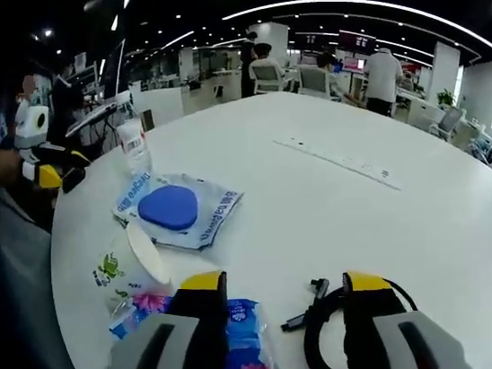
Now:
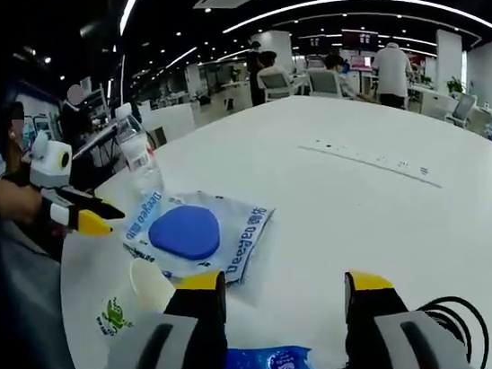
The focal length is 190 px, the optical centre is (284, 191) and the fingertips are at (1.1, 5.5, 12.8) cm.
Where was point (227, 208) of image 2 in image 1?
[206, 190]
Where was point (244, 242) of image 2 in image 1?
[216, 217]
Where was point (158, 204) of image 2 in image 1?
[147, 183]
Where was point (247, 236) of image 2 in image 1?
[219, 212]
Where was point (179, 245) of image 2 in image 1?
[162, 218]
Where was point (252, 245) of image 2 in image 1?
[222, 219]
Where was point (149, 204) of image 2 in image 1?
[139, 182]
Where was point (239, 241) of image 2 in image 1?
[212, 216]
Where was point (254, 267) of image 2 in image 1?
[222, 236]
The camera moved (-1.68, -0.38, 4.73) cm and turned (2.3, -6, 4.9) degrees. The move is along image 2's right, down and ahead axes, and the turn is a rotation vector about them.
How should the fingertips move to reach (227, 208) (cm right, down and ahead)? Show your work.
Match in image 1: (206, 190)
Lens distortion: small
Without the rotation = (206, 190) rotated by (-2.3, 6, -4.9) degrees = (229, 203)
Parallax in y = 203 - 208 = -5 px, too small to triangulate
Estimated depth: about 22.6 cm
Right of the camera: about -7.1 cm
Down from the camera: about 2.1 cm
From the fingertips = (right, down, depth) - fingertips = (-7.1, 2.1, 22.6) - (1.1, 5.5, 12.8) = (-8.2, -3.4, 9.8) cm
Would the fingertips close on that exact spot? no
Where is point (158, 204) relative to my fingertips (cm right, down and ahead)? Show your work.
Match in image 1: (147, 183)
Lens distortion: too large to triangulate
Estimated depth: about 24.7 cm
Right of the camera: about -19.6 cm
Down from the camera: about 1.9 cm
From the fingertips = (right, down, depth) - fingertips = (-19.6, 1.9, 24.7) - (1.1, 5.5, 12.8) = (-20.7, -3.6, 11.9) cm
Would the fingertips close on that exact spot? no
